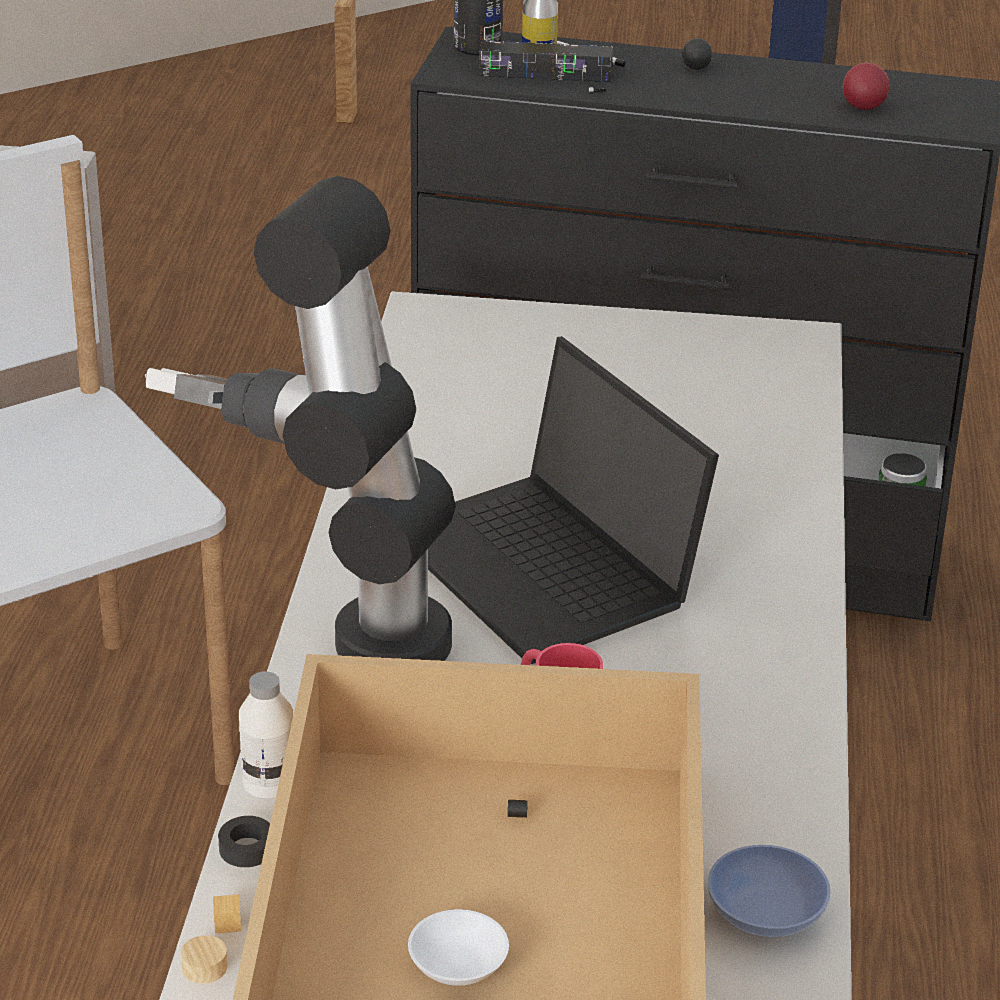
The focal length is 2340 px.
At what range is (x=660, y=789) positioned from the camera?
2394 mm

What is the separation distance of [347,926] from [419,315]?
3.977ft

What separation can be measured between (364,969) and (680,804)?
1.268 feet

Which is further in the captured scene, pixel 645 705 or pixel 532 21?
pixel 532 21

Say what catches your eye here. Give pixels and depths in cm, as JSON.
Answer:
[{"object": "cap", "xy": [517, 808], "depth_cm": 234.3}]

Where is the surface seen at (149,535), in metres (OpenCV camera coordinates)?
(-0.461, 0.047, 3.073)

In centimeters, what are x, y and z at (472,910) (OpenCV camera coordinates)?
(-2.6, 39.4, 223.9)

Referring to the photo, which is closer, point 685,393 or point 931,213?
point 685,393

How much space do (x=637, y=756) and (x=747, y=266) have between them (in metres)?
1.221

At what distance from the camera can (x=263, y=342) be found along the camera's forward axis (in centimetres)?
444.3

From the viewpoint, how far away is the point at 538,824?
2345mm

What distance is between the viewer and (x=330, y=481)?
237.1 cm

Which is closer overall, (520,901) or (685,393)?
(520,901)

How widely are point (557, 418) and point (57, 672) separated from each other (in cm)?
113.0

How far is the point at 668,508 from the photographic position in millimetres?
2648

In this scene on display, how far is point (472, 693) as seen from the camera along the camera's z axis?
93.71 inches

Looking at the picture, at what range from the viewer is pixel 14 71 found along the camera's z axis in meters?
5.386

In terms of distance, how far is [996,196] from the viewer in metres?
5.036
